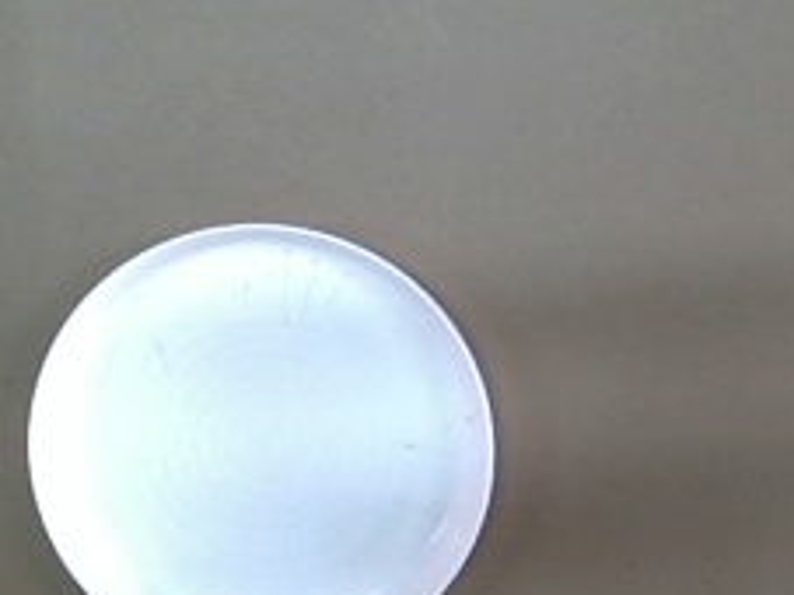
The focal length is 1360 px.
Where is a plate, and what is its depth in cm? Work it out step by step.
Location: (260, 411)
Opposite edges: (29, 448), (491, 448)
Span in pixels = 491 - 29 = 462 px
Actual span ≈ 18.5 cm
Distance = focal length × actual span / span in pixels = 1360 × 18.5 / 462 = 54.5 cm
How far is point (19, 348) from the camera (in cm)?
54.7
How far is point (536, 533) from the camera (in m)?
0.567
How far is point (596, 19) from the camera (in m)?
0.530
